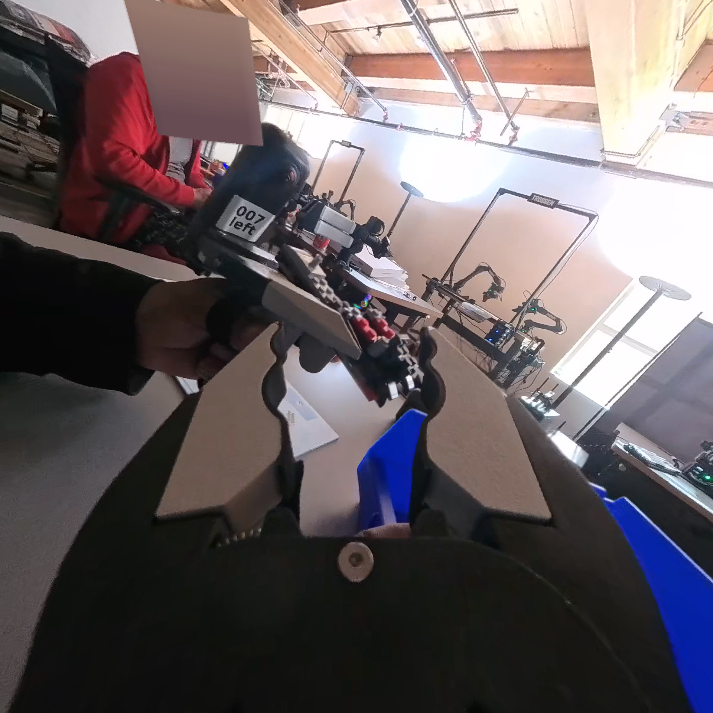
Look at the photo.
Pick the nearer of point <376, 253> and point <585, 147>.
Point <376, 253>, it seems.
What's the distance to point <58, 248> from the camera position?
Roughly 0.39 m.
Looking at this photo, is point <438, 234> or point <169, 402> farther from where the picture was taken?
Point <438, 234>, it's more distant.
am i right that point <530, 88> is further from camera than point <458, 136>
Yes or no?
no
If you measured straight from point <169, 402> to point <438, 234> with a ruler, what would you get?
It's about 4.63 m.
